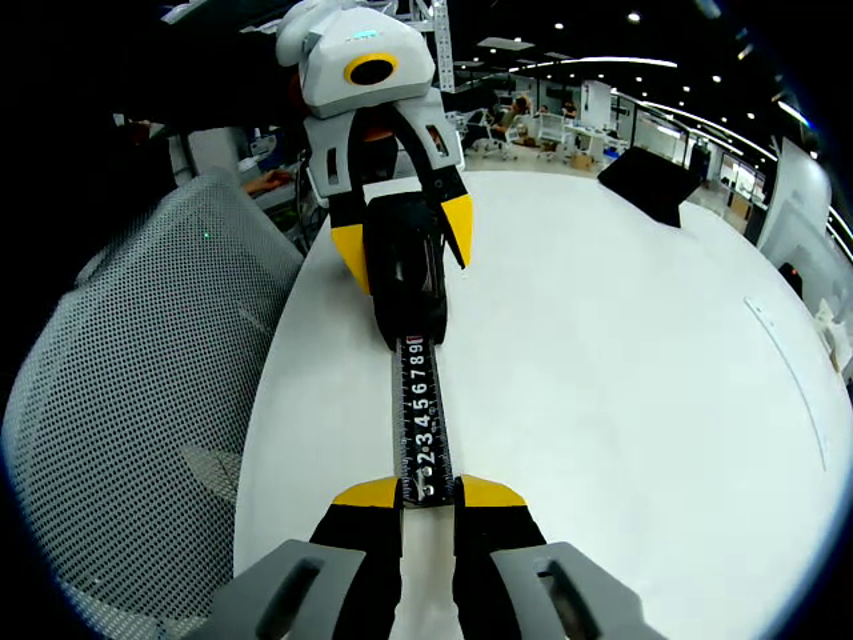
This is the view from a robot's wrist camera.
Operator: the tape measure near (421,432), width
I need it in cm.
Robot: 2.4 cm.
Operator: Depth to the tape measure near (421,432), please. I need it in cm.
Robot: 13.0 cm.
